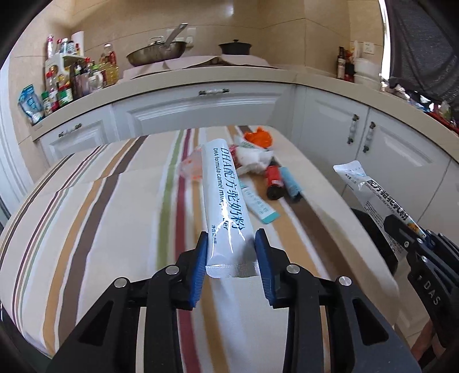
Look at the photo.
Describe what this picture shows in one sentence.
Black robotic grippers hold shiny, pale, elongated packets at a table with a striped cloth and a few small items on it, with kitchen cabinets and a cluttered counter behind.
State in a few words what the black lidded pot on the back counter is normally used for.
Cooking food
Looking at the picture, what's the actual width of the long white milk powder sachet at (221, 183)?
31 millimetres
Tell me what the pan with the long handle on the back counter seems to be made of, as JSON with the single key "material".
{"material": "metal"}
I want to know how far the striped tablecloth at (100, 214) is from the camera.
201 millimetres
